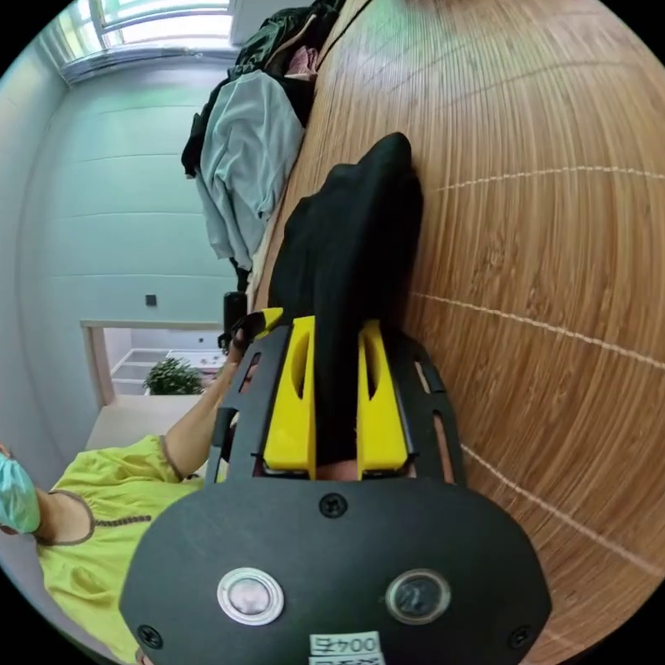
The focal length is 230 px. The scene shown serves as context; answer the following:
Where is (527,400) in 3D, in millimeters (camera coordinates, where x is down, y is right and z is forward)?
(29, 82, 76)

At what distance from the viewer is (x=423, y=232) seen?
134 millimetres

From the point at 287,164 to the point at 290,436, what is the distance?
0.628 meters

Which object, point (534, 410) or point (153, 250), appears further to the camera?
point (153, 250)

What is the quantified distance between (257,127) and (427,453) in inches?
29.36

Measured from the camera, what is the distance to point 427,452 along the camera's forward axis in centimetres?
6.1

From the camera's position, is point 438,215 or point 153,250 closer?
point 438,215

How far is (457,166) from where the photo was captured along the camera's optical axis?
0.343 ft

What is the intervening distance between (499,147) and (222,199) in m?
0.823

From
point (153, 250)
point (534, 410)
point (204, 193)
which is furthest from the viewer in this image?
point (153, 250)

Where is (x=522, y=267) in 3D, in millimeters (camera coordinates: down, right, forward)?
(-28, 83, 79)

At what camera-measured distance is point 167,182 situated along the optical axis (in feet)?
4.995

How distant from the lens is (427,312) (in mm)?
133

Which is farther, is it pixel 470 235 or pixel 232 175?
pixel 232 175

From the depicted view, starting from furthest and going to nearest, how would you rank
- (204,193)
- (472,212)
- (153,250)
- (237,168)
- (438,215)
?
(153,250) → (204,193) → (237,168) → (438,215) → (472,212)

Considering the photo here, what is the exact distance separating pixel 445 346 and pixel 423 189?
4.06 inches

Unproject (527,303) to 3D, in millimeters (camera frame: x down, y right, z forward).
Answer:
(-12, 83, 78)

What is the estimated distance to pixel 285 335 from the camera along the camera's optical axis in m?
0.104

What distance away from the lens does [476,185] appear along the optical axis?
96 millimetres

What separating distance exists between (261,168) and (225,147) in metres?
0.200

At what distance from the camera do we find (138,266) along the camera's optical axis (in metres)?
1.648

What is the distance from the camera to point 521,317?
8.1cm

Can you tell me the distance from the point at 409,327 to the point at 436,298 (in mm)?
28
